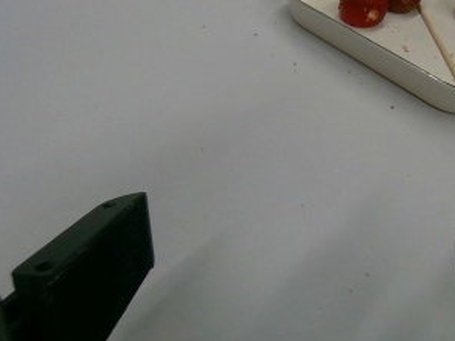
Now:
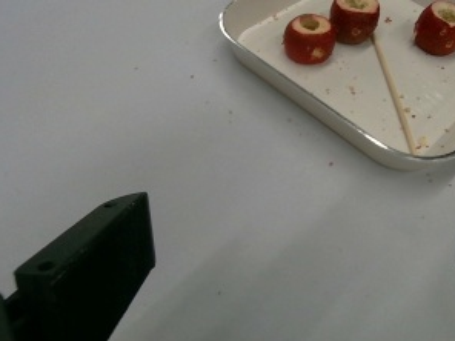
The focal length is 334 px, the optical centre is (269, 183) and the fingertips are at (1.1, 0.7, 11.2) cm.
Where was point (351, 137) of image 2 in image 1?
[410, 82]
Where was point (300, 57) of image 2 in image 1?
[355, 19]
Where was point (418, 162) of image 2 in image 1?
out of view
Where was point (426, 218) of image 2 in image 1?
out of view
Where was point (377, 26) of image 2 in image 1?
out of view
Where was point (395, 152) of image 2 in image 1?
out of view
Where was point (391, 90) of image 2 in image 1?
[441, 49]
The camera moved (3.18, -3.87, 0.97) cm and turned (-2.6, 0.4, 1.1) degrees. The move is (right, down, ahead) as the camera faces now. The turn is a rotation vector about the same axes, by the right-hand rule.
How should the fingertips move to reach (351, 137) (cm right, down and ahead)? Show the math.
Same point in image 1: (410, 82)
Lens distortion: small
Without the rotation = (410, 82) rotated by (2.6, -0.4, -1.1) degrees = (407, 63)
Parallax in y = 63 - 137 = -74 px
Pixels from centre = 63 - 183 = -120 px
Depth = (focal length * move down - pixels from centre * move ahead) / parallax = (334 * (-3.87) - (-120) * 0.97) / (-74) = (-1292.58 - (-116.4)) / (-74) = -1176.18 / (-74) = 15.9 cm
Right of the camera = (x - centre x) * depth / focal length = (351 - 269) * 15.9 / 334 = 3.9 cm
Down from the camera = (y - centre y) * depth / focal length = (137 - 183) * 15.9 / 334 = -2.2 cm
Offset = (right, down, depth) - fingertips = (3.9, -2.2, 15.9) - (1.1, 0.7, 11.2) = (2.8, -2.9, 4.7) cm
Would the fingertips close on that exact spot? no
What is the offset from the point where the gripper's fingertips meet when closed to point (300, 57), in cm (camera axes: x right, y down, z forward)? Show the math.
Same point in image 1: (355, 19)
Lens distortion: small
Without the rotation = (355, 19) rotated by (2.6, -0.4, -1.1) degrees = (351, -2)
Parallax in y = -2 - 57 = -59 px
Pixels from centre = -2 - 183 = -185 px
Depth = (focal length * move down - pixels from centre * move ahead) / parallax = (334 * (-3.87) - (-185) * 0.97) / (-59) = (-1292.58 - (-179.45)) / (-59) = -1113.13 / (-59) = 18.9 cm
Right of the camera = (x - centre x) * depth / focal length = (300 - 269) * 18.9 / 334 = 1.8 cm
Down from the camera = (y - centre y) * depth / focal length = (57 - 183) * 18.9 / 334 = -7.1 cm
Offset = (right, down, depth) - fingertips = (1.8, -7.1, 18.9) - (1.1, 0.7, 11.2) = (0.7, -7.8, 7.7) cm
Would the fingertips close on that exact spot? no
